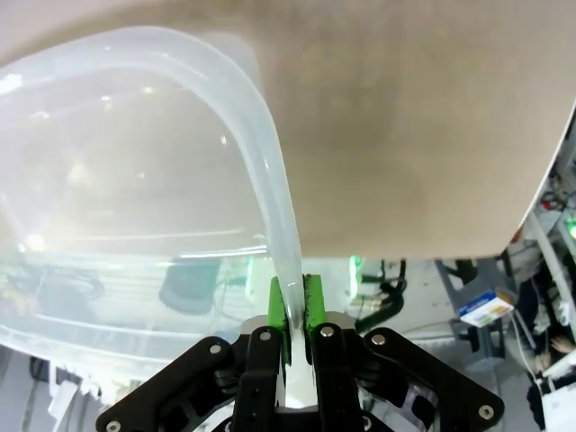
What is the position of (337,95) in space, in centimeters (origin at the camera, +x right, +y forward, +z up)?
(2.7, 16.9, 6.9)

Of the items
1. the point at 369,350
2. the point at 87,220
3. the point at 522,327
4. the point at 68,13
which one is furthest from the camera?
the point at 522,327

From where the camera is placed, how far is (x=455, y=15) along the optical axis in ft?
0.41

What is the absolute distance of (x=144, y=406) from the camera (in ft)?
0.25

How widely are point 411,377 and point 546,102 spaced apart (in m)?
0.19

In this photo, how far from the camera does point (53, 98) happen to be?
158 mm

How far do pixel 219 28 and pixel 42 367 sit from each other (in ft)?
12.28

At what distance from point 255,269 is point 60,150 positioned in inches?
6.80

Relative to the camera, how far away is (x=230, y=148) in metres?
0.18

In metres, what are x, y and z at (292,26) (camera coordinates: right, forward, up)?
(0.002, 0.142, 0.097)

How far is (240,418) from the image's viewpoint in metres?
0.07

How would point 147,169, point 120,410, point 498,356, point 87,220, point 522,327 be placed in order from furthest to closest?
point 498,356 → point 522,327 → point 87,220 → point 147,169 → point 120,410

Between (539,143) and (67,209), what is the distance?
0.36m

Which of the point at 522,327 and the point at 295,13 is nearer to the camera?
the point at 295,13

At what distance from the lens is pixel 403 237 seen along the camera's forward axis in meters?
0.25

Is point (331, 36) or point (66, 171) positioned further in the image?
point (66, 171)

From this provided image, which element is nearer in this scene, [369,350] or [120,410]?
[120,410]

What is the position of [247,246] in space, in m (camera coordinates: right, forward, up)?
(-0.030, 0.244, -0.018)

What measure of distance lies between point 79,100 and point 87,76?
1.9 cm

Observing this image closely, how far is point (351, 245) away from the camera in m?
0.26

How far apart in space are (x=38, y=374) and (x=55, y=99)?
12.115 ft

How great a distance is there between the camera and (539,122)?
161 mm

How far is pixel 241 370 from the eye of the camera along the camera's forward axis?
0.10 meters
